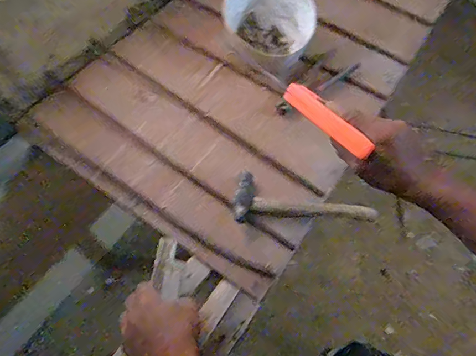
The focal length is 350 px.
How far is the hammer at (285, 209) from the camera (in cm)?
60.6
